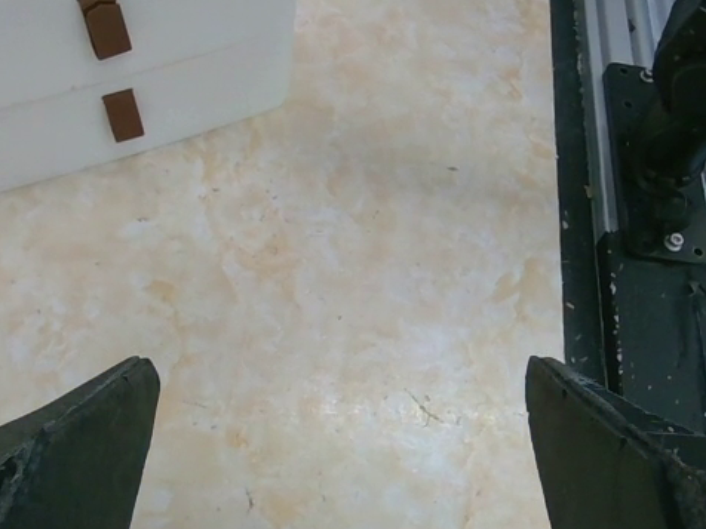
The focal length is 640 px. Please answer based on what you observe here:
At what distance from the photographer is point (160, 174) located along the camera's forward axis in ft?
1.534

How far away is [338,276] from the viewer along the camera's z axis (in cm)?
44.6

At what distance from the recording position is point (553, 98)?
0.567 metres

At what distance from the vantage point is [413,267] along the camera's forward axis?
45.8cm

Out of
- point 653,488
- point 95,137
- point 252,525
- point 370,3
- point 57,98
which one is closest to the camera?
point 653,488

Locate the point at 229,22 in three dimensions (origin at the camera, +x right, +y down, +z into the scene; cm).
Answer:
(-8.0, -15.6, 41.8)

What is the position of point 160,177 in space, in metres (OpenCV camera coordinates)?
(-0.140, -0.063, 0.467)

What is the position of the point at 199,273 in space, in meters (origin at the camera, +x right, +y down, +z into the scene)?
(-0.104, 0.006, 0.432)

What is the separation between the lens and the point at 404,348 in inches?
16.75

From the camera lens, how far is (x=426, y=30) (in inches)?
22.89

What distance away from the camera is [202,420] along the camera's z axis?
38.4 cm

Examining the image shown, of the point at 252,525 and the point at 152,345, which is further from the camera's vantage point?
the point at 152,345

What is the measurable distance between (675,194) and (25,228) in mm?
474

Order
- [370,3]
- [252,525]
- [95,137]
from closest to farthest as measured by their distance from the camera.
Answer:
[252,525] → [95,137] → [370,3]

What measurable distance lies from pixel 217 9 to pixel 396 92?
18.2cm

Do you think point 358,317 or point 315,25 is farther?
point 315,25

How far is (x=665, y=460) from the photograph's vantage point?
0.087 metres

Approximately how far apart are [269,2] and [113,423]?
14.38 inches

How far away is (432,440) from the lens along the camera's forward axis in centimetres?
39.7

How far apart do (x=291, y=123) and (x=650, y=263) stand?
29.2cm

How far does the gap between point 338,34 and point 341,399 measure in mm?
327

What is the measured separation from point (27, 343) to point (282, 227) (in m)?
0.183

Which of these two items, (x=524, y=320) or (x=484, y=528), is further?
(x=524, y=320)
